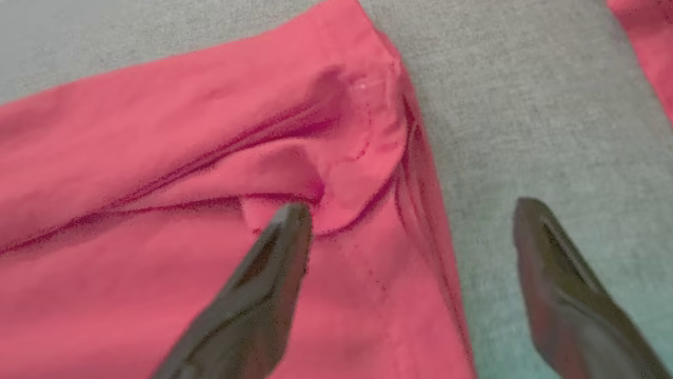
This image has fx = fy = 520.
Query: How far from the camera would you say the surface at (x=342, y=333) is?
(A) 24.3 cm
(B) 12.1 cm
(C) 6.0 cm
Result: (B)
Query: How far from the camera would you say the surface at (x=208, y=58) is?
(A) 12.0 cm
(B) 7.8 cm
(C) 18.2 cm
(D) 5.1 cm
Result: (C)
Query: How far from the camera would you say the surface at (x=270, y=328) is?
(A) 8.6 cm
(B) 14.2 cm
Result: (A)
Query: How far from the camera would you say the surface at (x=153, y=194) is?
(A) 31.4 cm
(B) 64.2 cm
(C) 131.6 cm
(D) 15.3 cm
Result: (D)
